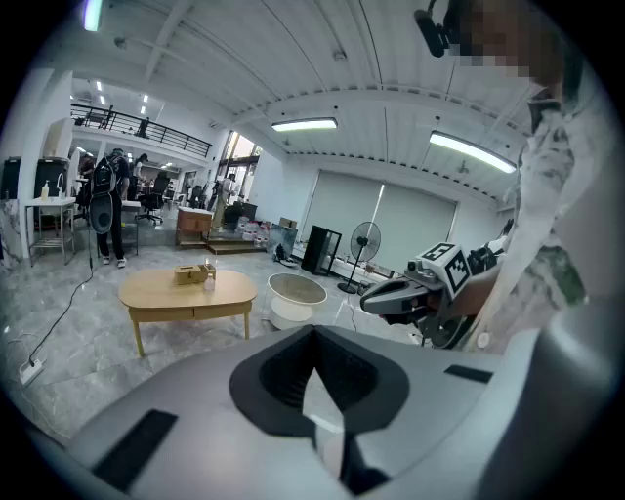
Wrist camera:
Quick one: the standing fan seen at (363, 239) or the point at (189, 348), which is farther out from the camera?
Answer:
standing fan seen at (363, 239)
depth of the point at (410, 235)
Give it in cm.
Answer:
309.3
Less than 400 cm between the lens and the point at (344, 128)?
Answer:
yes
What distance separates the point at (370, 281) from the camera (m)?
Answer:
3.436
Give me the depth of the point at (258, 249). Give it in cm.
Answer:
380.3
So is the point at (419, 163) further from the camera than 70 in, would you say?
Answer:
yes
